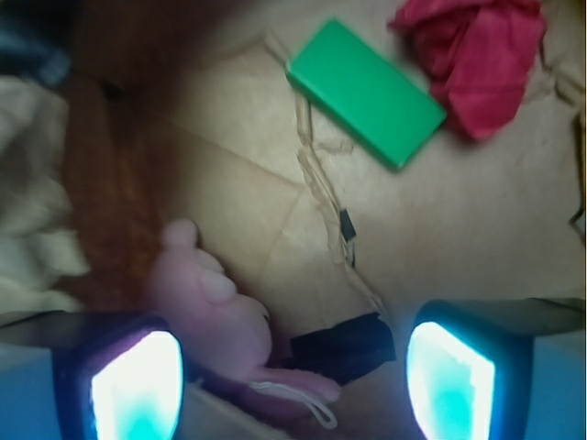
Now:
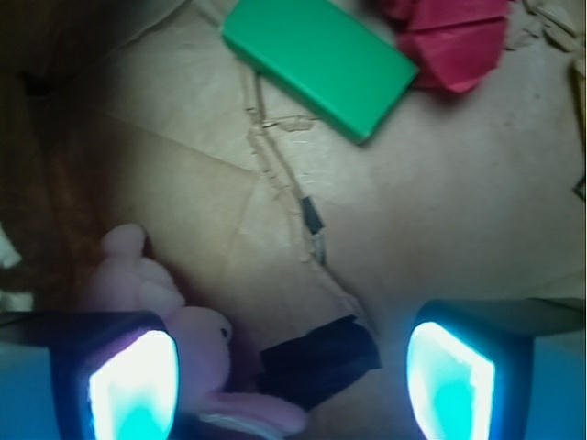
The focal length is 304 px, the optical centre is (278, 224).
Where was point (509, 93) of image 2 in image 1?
[521, 137]
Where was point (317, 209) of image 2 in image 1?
[352, 220]
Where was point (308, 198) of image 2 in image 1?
[345, 211]
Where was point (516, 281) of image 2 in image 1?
[515, 294]
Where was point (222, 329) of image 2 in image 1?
[264, 315]
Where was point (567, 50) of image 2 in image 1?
[574, 105]
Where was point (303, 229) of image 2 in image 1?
[339, 236]
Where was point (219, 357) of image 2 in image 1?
[265, 337]
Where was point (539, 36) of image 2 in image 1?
[552, 91]
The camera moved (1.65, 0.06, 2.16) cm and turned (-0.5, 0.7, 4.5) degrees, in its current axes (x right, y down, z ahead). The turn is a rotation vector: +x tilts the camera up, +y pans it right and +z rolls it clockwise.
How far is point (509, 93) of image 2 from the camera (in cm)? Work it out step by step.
Same point in image 1: (521, 137)
Lens distortion: too large to triangulate
Depth by eye ≈ 9.9 cm
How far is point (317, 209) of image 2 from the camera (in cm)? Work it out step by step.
Same point in image 1: (352, 220)
Lens distortion: small
Corrected for the turn = (352, 220) rotated by (0.5, -0.7, -4.5) degrees = (347, 212)
Shift in x = 347 − 317 = 30 px
Pixels from centre = 347 − 278 = 69 px
Depth = (focal length × move right − pixels from centre × move ahead) / shift = (304 × 1.65 − 69 × 2.16) / 30 = (501.6 − 149.04) / 30 = 352.56 / 30 = 11.8 cm
